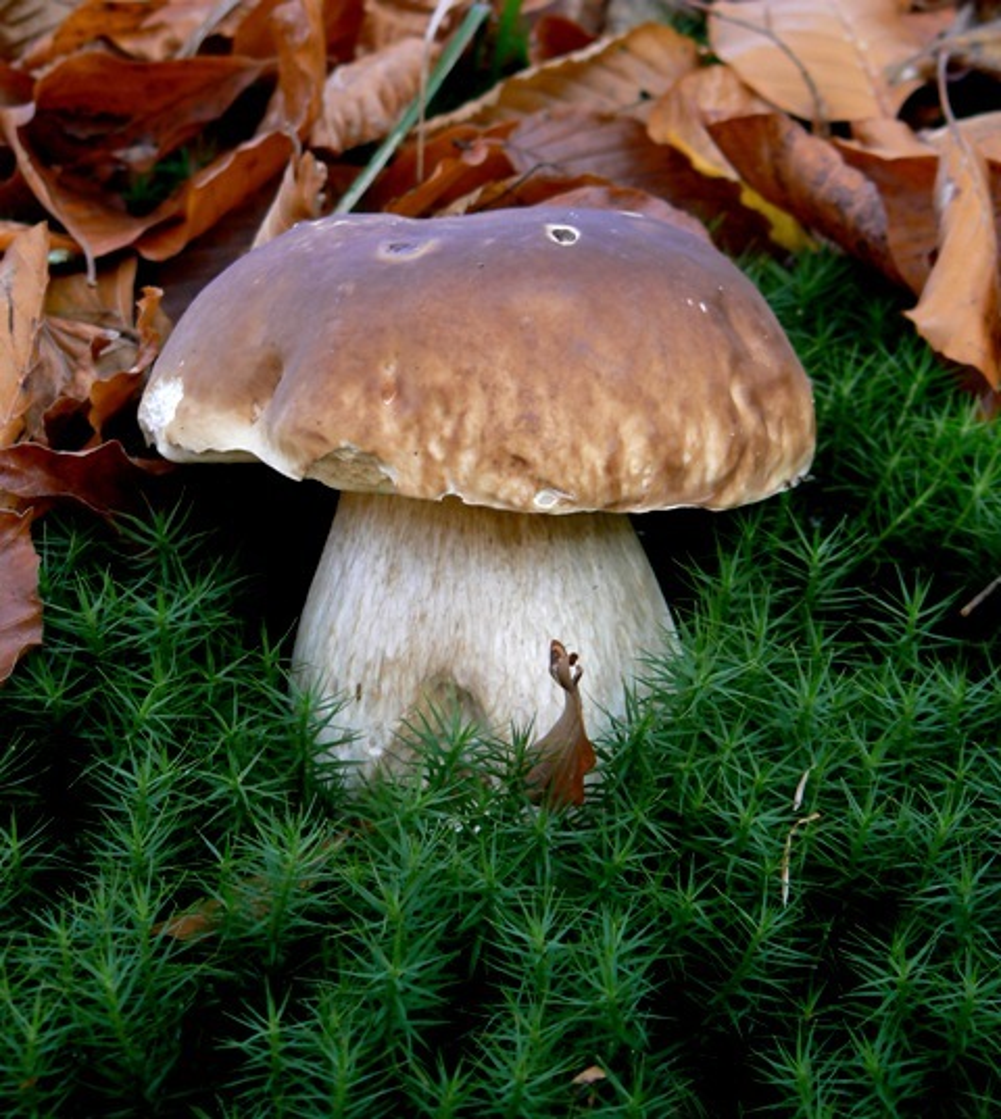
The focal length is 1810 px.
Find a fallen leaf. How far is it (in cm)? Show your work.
Pixel: (589, 80)
Opposite edges: (428, 123), (697, 51)
Size in the image = sqrt((697 - 428)^2 + (123 - 51)^2) = 278 px
Physical size ≈ 6.9 cm
Depth = focal length * physical size / size in the image = 1810 * 6.9 / 278 = 44.9 cm
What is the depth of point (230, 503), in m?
0.35
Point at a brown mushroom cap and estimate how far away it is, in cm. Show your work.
Pixel: (491, 363)
Opposite edges: (165, 351), (810, 388)
Size in the image = sqrt((810 - 165)^2 + (388 - 351)^2) = 646 px
Physical size ≈ 10.2 cm
Depth = focal length * physical size / size in the image = 1810 * 10.2 / 646 = 28.6 cm
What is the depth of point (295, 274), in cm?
29.9
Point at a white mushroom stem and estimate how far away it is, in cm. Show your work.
Pixel: (470, 619)
Opposite edges: (299, 636), (662, 599)
Size in the image = sqrt((662 - 299)^2 + (636 - 599)^2) = 365 px
Physical size ≈ 6.3 cm
Depth = focal length * physical size / size in the image = 1810 * 6.3 / 365 = 31.2 cm
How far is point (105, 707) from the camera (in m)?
0.31
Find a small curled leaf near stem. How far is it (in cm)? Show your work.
Pixel: (562, 740)
Opposite edges: (557, 805), (564, 647)
Size in the image = sqrt((564 - 557)^2 + (805 - 647)^2) = 158 px
Physical size ≈ 2.5 cm
Depth = focal length * physical size / size in the image = 1810 * 2.5 / 158 = 28.6 cm
